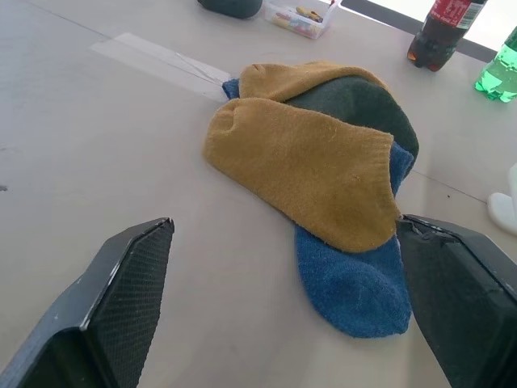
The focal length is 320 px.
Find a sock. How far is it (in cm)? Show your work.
Position in the image: (318, 167)
Edges: (205, 143), (394, 201)
Span in pixels = sqrt((394 - 205)^2 + (201 - 143)^2) = 198 px
Physical span: about 14.6 cm
Depth = focal length * physical span / span in pixels = 320 * 14.6 / 198 = 23.6 cm
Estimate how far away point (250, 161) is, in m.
0.242
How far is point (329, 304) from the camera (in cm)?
18.6
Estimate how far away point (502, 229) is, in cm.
27.6
